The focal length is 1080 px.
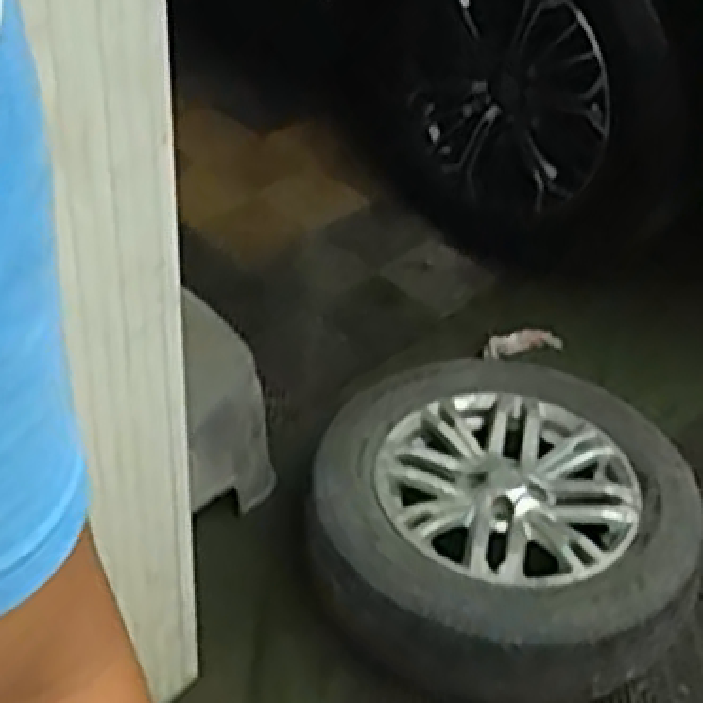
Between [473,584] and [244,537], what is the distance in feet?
1.621

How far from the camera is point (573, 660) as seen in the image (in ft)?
4.720

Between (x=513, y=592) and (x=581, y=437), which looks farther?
(x=581, y=437)

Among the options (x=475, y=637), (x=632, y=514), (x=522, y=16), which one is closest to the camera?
(x=475, y=637)

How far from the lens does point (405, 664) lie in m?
1.620

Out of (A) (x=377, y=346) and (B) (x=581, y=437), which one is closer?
(B) (x=581, y=437)

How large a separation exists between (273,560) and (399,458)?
12.43 inches

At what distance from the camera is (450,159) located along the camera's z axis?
2234 millimetres

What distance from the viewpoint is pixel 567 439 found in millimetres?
1795

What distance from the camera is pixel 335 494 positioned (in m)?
1.655

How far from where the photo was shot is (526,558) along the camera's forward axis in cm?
159.2

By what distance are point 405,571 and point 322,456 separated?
0.844ft

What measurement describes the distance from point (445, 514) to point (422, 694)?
0.262 metres

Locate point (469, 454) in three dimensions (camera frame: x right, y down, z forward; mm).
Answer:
(186, 162, 1716)

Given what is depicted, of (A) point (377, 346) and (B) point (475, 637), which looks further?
(A) point (377, 346)

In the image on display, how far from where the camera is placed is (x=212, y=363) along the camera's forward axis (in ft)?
5.702

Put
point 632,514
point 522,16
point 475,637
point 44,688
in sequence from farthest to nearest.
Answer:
point 522,16 > point 632,514 > point 475,637 > point 44,688

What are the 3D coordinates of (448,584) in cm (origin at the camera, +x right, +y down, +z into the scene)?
(13.6, 32.5, 152.7)

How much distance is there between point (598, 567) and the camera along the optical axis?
1.559 meters

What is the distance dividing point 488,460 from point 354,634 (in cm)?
34.2

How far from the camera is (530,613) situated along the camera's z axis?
148.6 centimetres

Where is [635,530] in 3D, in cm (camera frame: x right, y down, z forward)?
(41.6, 26.1, 159.7)

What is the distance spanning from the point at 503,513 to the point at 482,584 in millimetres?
152
